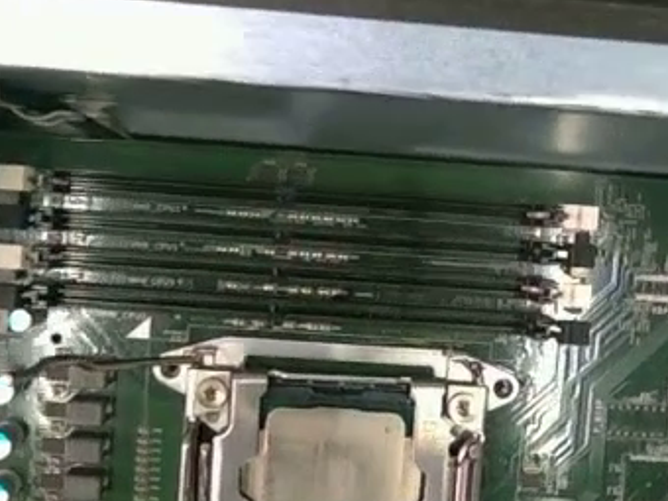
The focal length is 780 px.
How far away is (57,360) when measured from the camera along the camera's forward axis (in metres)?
0.21

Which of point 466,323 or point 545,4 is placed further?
point 466,323

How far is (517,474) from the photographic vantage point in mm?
225

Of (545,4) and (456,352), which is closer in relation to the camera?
(545,4)

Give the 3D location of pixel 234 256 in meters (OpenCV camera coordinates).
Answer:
(-0.027, 0.002, 0.215)

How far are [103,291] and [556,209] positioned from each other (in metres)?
0.13

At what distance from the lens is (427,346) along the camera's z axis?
0.22 meters

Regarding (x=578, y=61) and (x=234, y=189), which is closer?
(x=578, y=61)

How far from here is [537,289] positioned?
21.9cm

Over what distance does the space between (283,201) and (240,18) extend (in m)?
0.15

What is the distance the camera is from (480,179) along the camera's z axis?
21.9cm

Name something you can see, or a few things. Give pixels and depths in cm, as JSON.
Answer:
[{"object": "cpu cover", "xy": [205, 456], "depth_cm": 21.3}]

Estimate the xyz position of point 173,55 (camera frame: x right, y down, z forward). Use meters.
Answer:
(-0.014, -0.017, 0.067)

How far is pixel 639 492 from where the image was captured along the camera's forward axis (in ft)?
0.75

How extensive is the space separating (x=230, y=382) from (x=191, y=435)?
0.02 m

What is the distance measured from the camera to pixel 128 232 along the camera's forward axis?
0.695ft

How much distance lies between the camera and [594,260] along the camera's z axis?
21.9 centimetres

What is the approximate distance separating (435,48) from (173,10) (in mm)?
23
